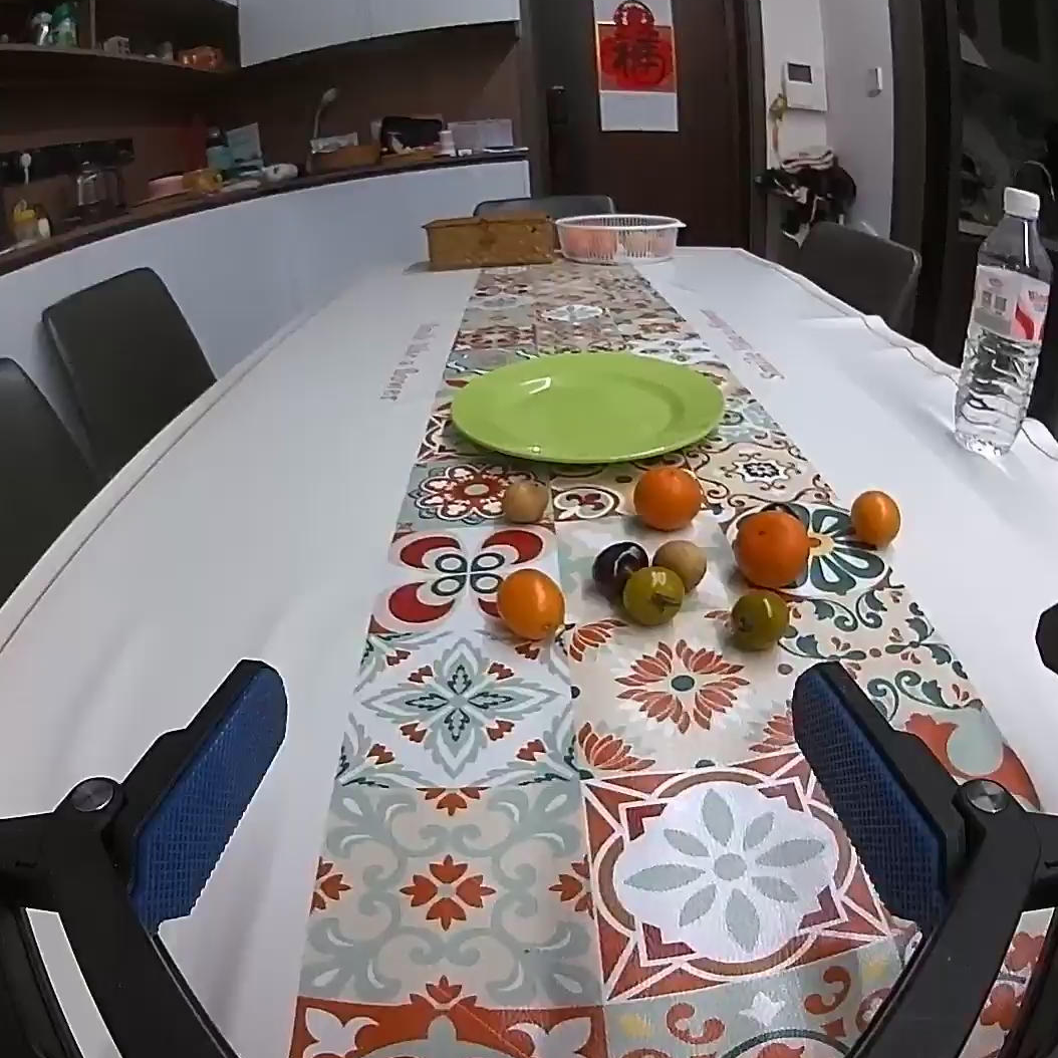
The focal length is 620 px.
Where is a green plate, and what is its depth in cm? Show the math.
Position in the image: (576, 409)
Edge pixels: (452, 408), (723, 408)
Span in pixels = 723 − 452 = 271 px
Real span ≈ 21.5 cm
Depth = focal length × real span / span in pixels = 620 × 21.5 / 271 = 49.2 cm
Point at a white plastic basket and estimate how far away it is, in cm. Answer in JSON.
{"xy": [604, 241], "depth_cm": 114.0}
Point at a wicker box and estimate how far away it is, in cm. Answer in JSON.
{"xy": [465, 241], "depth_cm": 115.6}
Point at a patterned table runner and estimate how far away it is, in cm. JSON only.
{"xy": [593, 884], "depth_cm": 18.0}
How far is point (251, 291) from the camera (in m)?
1.678
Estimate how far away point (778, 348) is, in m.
0.653
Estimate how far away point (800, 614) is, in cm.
29.0
